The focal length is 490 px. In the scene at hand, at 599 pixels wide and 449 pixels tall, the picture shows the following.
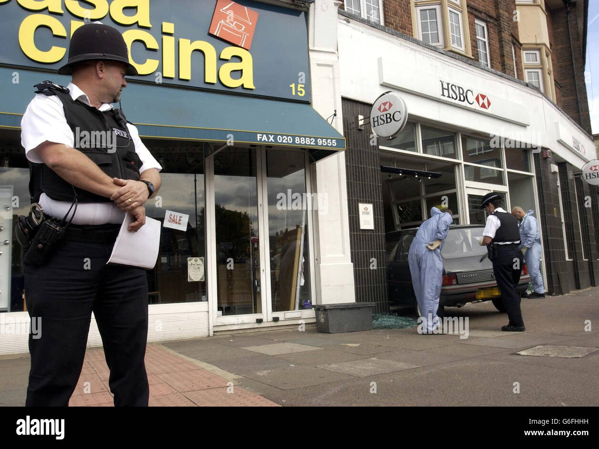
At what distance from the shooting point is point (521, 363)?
492 cm

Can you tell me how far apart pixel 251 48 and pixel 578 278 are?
12.9 meters

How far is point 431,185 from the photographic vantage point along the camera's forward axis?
1271 centimetres

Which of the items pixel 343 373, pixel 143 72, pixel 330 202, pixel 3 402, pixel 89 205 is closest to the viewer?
pixel 89 205

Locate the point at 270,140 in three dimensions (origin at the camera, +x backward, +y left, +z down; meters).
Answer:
(-7.35, 0.43, -1.26)

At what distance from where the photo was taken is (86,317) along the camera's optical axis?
6.96 feet

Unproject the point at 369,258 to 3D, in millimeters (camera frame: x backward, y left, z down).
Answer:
(-9118, -1302, 636)

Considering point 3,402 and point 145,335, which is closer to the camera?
point 145,335

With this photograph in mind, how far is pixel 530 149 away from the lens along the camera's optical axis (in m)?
14.6

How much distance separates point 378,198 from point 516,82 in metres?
7.49

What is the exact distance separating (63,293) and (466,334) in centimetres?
609

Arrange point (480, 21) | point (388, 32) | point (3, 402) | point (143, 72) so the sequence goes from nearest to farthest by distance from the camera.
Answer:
point (3, 402) → point (143, 72) → point (388, 32) → point (480, 21)

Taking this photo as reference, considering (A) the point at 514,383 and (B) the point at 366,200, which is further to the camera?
(B) the point at 366,200

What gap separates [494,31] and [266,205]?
10.7m

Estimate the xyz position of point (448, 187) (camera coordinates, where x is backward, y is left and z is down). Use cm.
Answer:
(-1261, -383, -97)

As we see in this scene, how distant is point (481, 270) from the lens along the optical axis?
26.5 feet

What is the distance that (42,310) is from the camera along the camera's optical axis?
202 centimetres

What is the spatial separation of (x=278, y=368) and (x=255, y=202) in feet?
12.1

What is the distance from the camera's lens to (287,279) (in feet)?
27.8

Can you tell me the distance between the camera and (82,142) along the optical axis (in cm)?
216

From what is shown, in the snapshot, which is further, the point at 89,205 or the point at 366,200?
the point at 366,200

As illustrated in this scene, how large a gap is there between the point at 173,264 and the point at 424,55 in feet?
24.7

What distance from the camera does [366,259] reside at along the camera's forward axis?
908 cm
